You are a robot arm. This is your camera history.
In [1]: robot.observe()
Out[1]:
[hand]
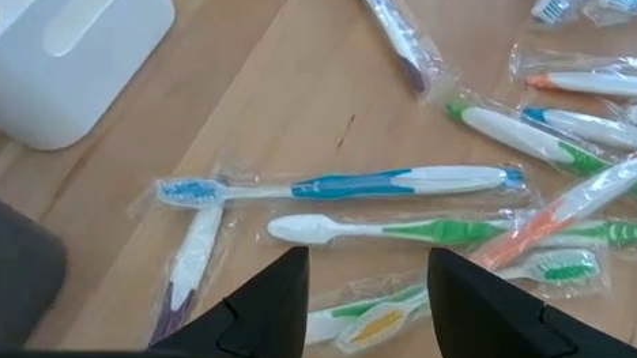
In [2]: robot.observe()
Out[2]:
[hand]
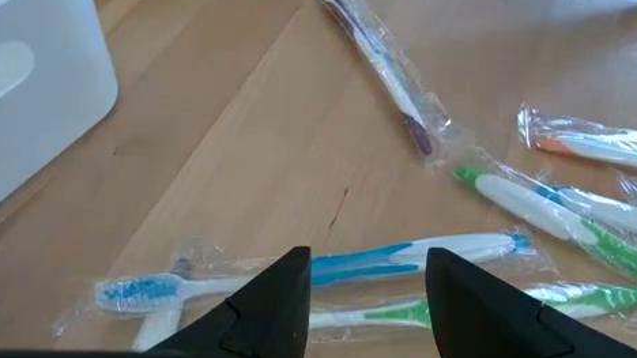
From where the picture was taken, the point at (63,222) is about 19 cm away.
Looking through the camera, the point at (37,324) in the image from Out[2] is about 17 cm away.
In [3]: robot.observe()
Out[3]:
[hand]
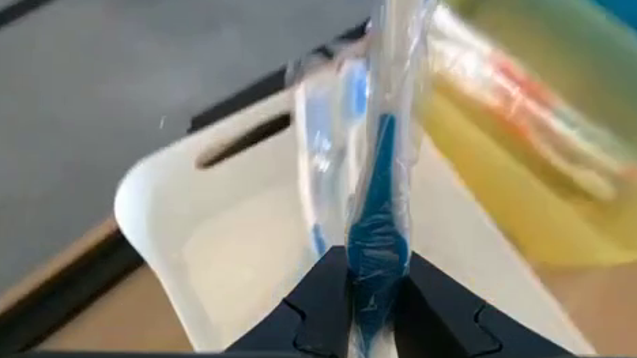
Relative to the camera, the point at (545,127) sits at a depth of 26 cm.
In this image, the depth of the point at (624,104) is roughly 28 cm.
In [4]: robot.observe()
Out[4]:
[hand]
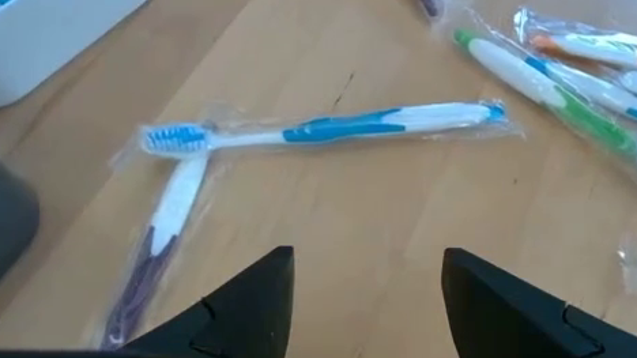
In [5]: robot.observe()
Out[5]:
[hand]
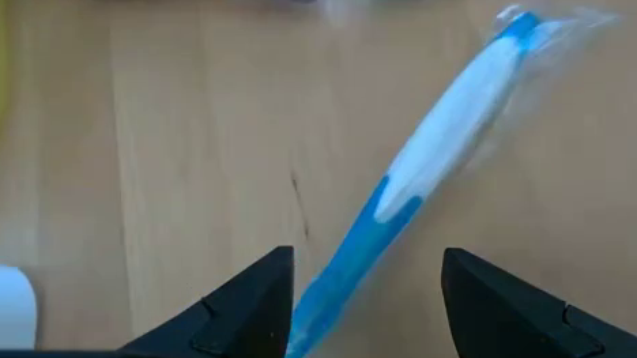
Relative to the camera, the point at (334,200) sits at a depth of 14 cm.
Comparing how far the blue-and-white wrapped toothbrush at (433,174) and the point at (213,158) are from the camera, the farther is the point at (213,158).
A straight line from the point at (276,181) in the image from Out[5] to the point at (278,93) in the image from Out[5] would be 3 cm long.
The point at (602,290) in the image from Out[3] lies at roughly 26 cm from the camera.
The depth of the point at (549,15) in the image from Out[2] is 28 cm.
